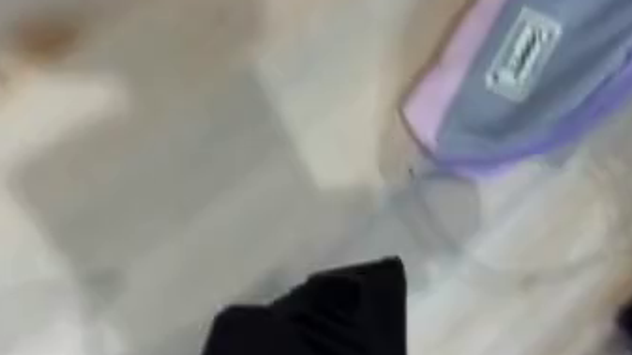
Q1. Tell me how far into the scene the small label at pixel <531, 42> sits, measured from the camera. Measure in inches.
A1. I'd say 12.5in.

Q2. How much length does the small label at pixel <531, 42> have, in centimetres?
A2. around 4.0cm

